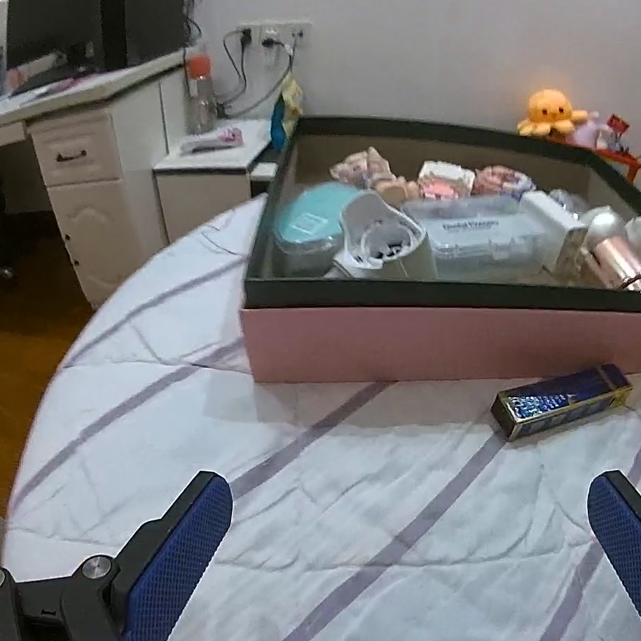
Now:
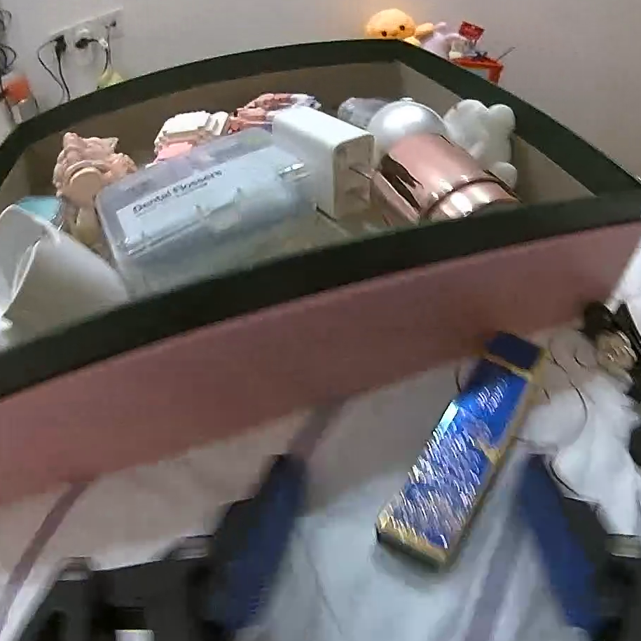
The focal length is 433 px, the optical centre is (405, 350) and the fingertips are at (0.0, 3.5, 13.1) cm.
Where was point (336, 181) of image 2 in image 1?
[562, 250]
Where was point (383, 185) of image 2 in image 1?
[590, 260]
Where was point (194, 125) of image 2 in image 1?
[455, 175]
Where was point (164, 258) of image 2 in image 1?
[461, 264]
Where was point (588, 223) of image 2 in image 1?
out of view
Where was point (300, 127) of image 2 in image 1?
[544, 209]
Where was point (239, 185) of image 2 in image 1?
[512, 236]
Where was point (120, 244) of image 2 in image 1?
[436, 245]
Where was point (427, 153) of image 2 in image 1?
[622, 250]
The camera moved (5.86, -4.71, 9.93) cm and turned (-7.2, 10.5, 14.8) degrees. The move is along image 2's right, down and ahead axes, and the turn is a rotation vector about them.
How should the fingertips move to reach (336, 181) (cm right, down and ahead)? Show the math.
Match in image 1: (562, 250)
Lens distortion: too large to triangulate
Estimated depth: about 16.8 cm
Right of the camera: about -2.9 cm
Down from the camera: about -7.0 cm
From the fingertips = (right, down, depth) - fingertips = (-2.9, -7.0, 16.8) - (0.0, 3.5, 13.1) = (-2.9, -10.5, 3.7) cm
Between the fingers? no
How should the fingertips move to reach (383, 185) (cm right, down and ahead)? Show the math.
Match in image 1: (590, 260)
Lens distortion: too large to triangulate
Estimated depth: about 16.1 cm
Right of the camera: about -0.9 cm
Down from the camera: about -6.5 cm
From the fingertips = (right, down, depth) - fingertips = (-0.9, -6.5, 16.1) - (0.0, 3.5, 13.1) = (-0.9, -10.0, 3.0) cm
Between the fingers? no
